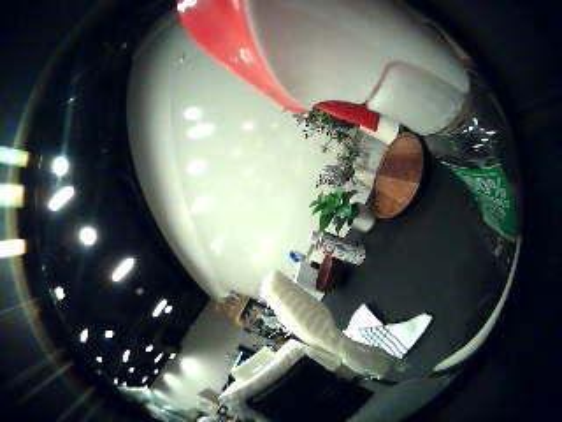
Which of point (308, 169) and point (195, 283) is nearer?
point (308, 169)

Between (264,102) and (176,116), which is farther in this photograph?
(176,116)

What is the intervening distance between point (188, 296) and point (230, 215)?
5.338 meters

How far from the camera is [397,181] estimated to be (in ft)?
0.918

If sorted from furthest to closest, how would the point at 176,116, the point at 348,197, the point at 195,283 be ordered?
the point at 195,283 → the point at 176,116 → the point at 348,197

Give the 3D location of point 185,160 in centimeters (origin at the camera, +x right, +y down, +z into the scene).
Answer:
(-79.4, -40.5, 93.9)

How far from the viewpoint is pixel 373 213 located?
39.8cm

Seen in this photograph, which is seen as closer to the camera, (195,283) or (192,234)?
(192,234)

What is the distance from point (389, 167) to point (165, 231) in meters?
4.001

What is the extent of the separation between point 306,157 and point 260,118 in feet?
0.979

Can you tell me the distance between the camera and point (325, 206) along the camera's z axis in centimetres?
44.8

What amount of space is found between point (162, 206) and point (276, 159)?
8.659ft

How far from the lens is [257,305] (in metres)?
2.050

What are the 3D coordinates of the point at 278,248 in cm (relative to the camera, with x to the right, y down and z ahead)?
(-0.8, 32.5, 105.4)

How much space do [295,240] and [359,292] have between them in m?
0.606

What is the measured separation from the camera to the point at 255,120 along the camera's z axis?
1.928 ft

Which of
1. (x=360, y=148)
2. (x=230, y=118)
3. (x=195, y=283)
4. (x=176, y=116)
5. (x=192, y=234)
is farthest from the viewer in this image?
(x=195, y=283)

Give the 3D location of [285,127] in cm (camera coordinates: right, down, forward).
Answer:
(2.8, -38.0, 56.3)

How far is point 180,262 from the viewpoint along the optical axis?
140.66 inches

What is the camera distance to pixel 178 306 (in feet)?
10.819

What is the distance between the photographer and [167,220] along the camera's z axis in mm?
2229

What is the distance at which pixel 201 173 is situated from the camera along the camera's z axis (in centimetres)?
93.9

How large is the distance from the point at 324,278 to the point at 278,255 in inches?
22.56
